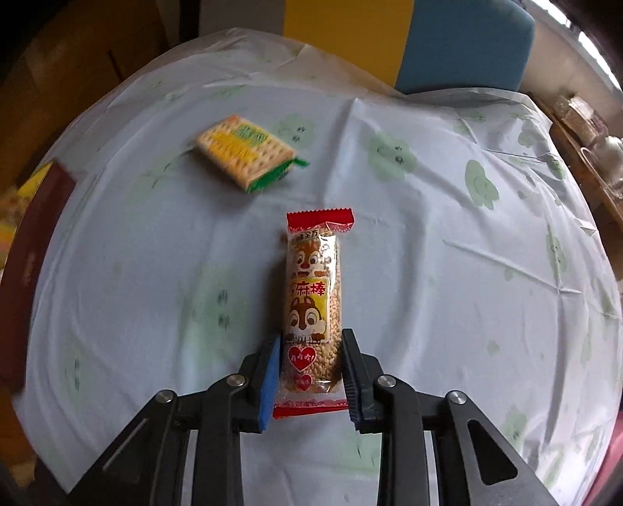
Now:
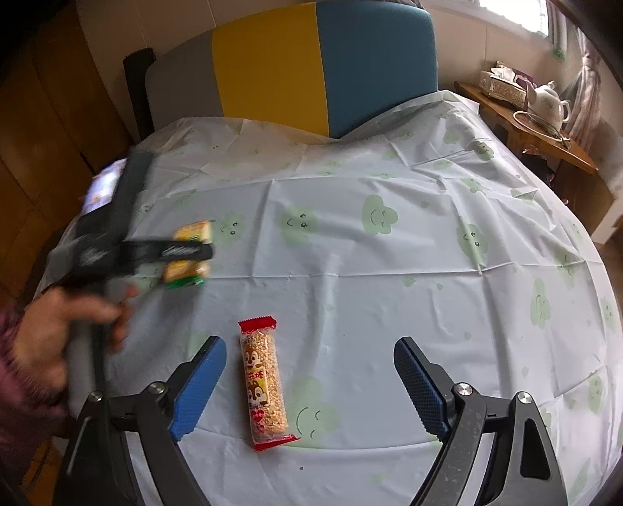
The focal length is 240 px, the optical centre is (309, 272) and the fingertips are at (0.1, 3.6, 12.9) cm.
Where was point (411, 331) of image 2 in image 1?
[502, 338]
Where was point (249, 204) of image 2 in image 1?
[322, 114]
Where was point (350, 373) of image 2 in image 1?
[439, 375]
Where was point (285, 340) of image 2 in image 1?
[363, 310]
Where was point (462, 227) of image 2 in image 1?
[550, 236]
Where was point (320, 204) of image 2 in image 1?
[417, 144]
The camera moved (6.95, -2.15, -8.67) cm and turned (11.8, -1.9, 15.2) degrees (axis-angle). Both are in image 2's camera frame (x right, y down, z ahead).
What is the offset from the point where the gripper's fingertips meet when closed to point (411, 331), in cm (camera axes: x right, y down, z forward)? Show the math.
In image 1: (502, 338)
Lens distortion: too large to triangulate
Depth by eye ≈ 20.6 cm
Right of the camera ≈ 9.6 cm
Down from the camera ≈ 5.6 cm
Offset = (right, down, depth) − fingertips = (9.6, 5.6, 20.6) − (0.1, 3.6, 12.9) = (9.5, 2.0, 7.7) cm
Between the fingers? no
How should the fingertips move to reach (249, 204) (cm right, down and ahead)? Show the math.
In image 1: (322, 114)
Lens distortion: large, but it mostly cancels out here
Without the rotation = (322, 114) rotated by (-11.8, 1.9, -15.2) degrees = (297, 178)
Parallax in x = 297 − 249 = 48 px
Pixels from centre = 297 − 309 = -12 px
Depth = (focal length × move right − pixels from centre × move ahead) / parallax = (240 × 6.95 − (-12) × (-8.67)) / 48 = (1668 − 104.04) / 48 = 1563.96 / 48 = 32.6 cm
Right of the camera ≈ -8.7 cm
Down from the camera ≈ -9.6 cm
Offset = (right, down, depth) − fingertips = (-8.7, -9.6, 32.6) − (0.1, 3.6, 12.9) = (-8.8, -13.2, 19.7) cm
Between the fingers? no
